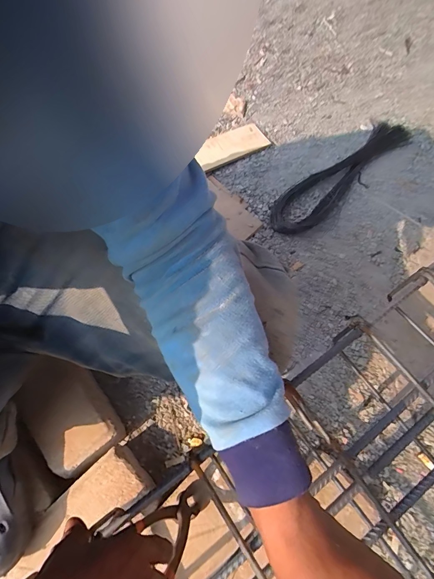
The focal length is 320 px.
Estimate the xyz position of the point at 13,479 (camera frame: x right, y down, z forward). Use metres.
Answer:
(-0.274, 0.255, 0.436)

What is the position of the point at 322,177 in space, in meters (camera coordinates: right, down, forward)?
(0.237, -0.251, 0.729)

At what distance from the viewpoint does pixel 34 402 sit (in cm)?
50.5

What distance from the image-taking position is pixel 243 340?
0.777 ft

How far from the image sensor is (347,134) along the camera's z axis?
0.813 m

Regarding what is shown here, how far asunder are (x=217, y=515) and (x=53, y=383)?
31.1 cm

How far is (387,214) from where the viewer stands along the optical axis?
27.69 inches

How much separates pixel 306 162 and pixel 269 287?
1.843 feet

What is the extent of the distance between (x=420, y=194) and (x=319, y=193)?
9.35 inches

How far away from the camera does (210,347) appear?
233 mm

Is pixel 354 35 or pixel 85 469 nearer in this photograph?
pixel 85 469

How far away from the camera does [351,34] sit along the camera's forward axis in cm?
100.3

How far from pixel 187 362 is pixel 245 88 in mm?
871

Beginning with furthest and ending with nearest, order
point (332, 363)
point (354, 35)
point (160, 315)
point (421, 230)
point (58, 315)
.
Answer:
1. point (354, 35)
2. point (421, 230)
3. point (332, 363)
4. point (58, 315)
5. point (160, 315)

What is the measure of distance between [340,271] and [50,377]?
1.827 feet

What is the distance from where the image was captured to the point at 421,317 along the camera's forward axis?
0.608 metres

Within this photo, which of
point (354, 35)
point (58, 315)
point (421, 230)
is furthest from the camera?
point (354, 35)

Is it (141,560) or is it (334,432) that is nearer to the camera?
(141,560)

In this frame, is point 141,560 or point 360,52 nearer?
point 141,560

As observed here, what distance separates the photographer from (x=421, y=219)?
0.710 meters

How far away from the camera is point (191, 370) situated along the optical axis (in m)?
0.244

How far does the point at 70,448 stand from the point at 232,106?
0.828m

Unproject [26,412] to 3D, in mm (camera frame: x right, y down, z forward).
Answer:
(-293, 190, 499)
